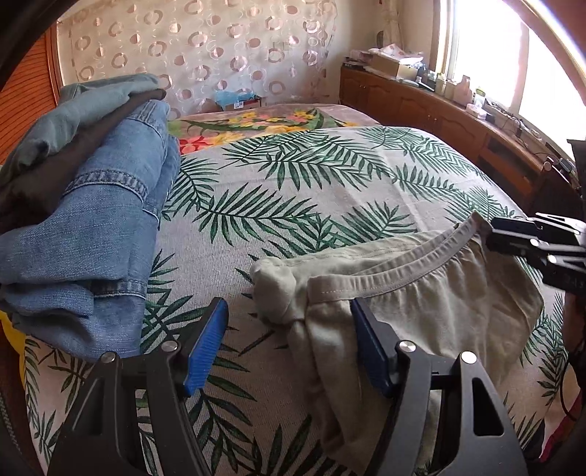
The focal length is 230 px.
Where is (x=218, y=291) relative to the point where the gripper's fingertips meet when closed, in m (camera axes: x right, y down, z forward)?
(-0.046, -0.005, 0.014)

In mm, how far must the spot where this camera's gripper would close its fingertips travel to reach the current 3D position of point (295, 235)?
63

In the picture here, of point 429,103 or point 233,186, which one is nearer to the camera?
point 233,186

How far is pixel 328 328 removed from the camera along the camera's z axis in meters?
0.11

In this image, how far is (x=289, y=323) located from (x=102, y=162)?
14.8cm

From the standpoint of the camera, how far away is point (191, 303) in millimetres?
138

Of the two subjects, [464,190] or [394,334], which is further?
[464,190]

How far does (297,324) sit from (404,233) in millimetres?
124

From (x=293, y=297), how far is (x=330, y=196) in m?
0.12

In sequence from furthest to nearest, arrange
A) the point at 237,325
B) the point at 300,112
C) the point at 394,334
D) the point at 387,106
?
the point at 387,106 → the point at 300,112 → the point at 237,325 → the point at 394,334

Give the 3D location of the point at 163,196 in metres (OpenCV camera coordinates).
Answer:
(-0.112, -0.046, 0.181)

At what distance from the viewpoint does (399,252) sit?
14.4 centimetres

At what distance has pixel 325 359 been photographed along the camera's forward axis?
99mm

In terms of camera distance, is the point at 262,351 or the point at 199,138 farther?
the point at 199,138

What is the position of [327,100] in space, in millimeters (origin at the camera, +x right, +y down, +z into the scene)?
(379, -1373, 1773)

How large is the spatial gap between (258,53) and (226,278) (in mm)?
1975

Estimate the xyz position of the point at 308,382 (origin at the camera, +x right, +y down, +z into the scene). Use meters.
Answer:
(0.011, 0.070, 0.103)

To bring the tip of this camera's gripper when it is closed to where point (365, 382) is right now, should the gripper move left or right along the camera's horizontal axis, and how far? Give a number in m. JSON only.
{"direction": "right", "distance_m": 0.037}

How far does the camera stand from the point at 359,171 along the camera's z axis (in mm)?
237

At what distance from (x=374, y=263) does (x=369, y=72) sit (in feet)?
6.43

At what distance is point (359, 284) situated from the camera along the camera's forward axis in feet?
0.40

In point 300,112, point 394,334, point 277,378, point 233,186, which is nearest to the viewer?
point 394,334

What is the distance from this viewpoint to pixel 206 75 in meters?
1.33

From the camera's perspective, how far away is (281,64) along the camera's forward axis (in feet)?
4.66

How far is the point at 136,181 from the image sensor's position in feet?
0.38

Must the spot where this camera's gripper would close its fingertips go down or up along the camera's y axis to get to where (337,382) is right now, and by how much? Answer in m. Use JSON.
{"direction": "down", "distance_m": 0.029}

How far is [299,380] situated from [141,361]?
0.08 m
